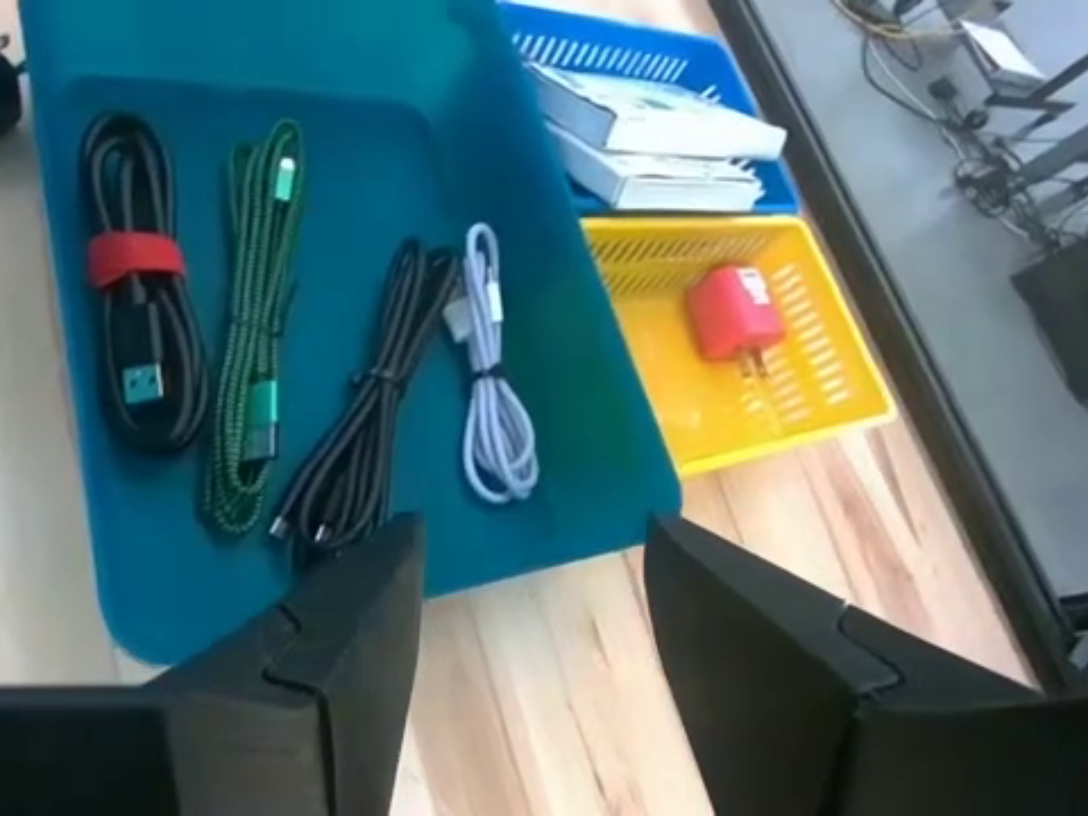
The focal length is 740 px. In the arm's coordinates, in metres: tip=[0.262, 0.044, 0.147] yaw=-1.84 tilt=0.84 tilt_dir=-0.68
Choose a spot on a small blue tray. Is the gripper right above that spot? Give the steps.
Small blue tray: at (649, 46)
Spot straight below the gripper: (292, 639)
Offset right in the image: about 0.156 m
Offset up in the image: about 0.315 m
Image right, in the arm's axes = (cos(yaw), sin(yaw)) = (cos(-1.84), sin(-1.84)) = (-0.266, -0.964)
Image up, in the arm's axes = (-sin(yaw), cos(yaw)) = (0.964, -0.266)
Move = offset right * image right + offset up * image up = 0.156 * (-0.266, -0.964) + 0.315 * (0.964, -0.266) = (0.262, -0.234) m
Target = tip + move = (0.262, 0.044) + (0.262, -0.234) = (0.524, -0.190) m
Length of the move = sqrt(0.262^2 + (-0.234)^2) = 0.351 m
Lined up (within 0.02 m)? 0.351 >= 0.02, so no
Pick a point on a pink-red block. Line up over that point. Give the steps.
Pink-red block: at (733, 311)
Spot straight below the gripper: (292, 639)
Offset right in the image: about 0.206 m
Offset up in the image: about 0.170 m
Image right, in the arm's axes = (cos(yaw), sin(yaw)) = (cos(-1.84), sin(-1.84)) = (-0.266, -0.964)
Image up, in the arm's axes = (-sin(yaw), cos(yaw)) = (0.964, -0.266)
Move = offset right * image right + offset up * image up = 0.206 * (-0.266, -0.964) + 0.170 * (0.964, -0.266) = (0.109, -0.244) m
Target = tip + move = (0.262, 0.044) + (0.109, -0.244) = (0.371, -0.200) m
Length of the move = sqrt(0.109^2 + (-0.244)^2) = 0.267 m
Lined up to begin with (within 0.02 m)? 0.267 >= 0.02, so no
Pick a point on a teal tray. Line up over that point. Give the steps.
Teal tray: at (531, 388)
Spot straight below the gripper: (292, 639)
Offset right in the image: about 0.094 m
Offset up in the image: about 0.111 m
Image right, in the arm's axes = (cos(yaw), sin(yaw)) = (cos(-1.84), sin(-1.84)) = (-0.266, -0.964)
Image up, in the arm's axes = (-sin(yaw), cos(yaw)) = (0.964, -0.266)
Move = offset right * image right + offset up * image up = 0.094 * (-0.266, -0.964) + 0.111 * (0.964, -0.266) = (0.082, -0.120) m
Target = tip + move = (0.262, 0.044) + (0.082, -0.120) = (0.344, -0.076) m
Length of the move = sqrt(0.082^2 + (-0.120)^2) = 0.145 m
Lined up to begin with (within 0.02 m)? 0.145 >= 0.02, so no
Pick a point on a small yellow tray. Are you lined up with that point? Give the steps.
Small yellow tray: at (805, 388)
Spot straight below the gripper: (292, 639)
Offset right in the image: about 0.253 m
Offset up in the image: about 0.137 m
Image right, in the arm's axes = (cos(yaw), sin(yaw)) = (cos(-1.84), sin(-1.84)) = (-0.266, -0.964)
Image up, in the arm's axes = (-sin(yaw), cos(yaw)) = (0.964, -0.266)
Move = offset right * image right + offset up * image up = 0.253 * (-0.266, -0.964) + 0.137 * (0.964, -0.266) = (0.065, -0.280) m
Target = tip + move = (0.262, 0.044) + (0.065, -0.280) = (0.327, -0.236) m
Length of the move = sqrt(0.065^2 + (-0.280)^2) = 0.287 m
Lined up (within 0.02 m)? 0.287 >= 0.02, so no
